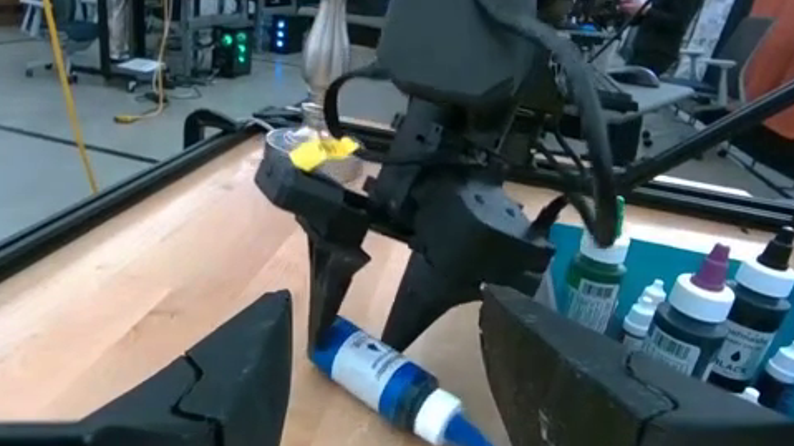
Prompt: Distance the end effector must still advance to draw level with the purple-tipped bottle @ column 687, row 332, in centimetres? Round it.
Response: 15 cm.

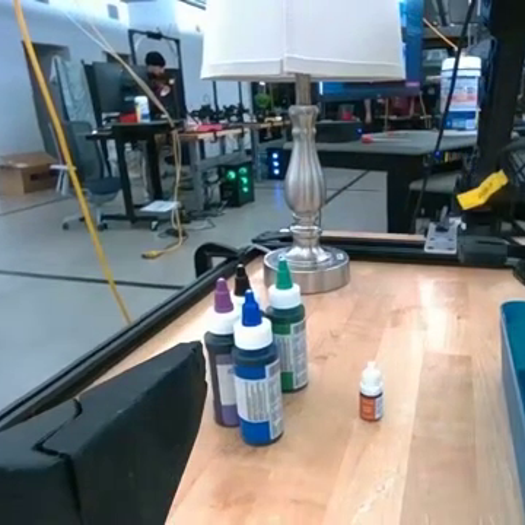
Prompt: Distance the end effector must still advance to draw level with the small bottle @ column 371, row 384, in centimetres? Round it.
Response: 23 cm.

